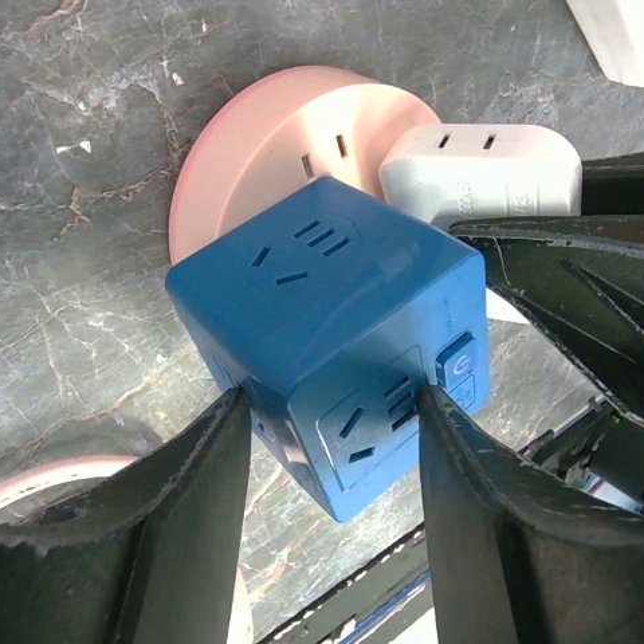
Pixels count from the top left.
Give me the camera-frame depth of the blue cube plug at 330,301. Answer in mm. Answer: 129
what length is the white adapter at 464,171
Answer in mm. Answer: 54
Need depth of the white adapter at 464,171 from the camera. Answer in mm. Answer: 154
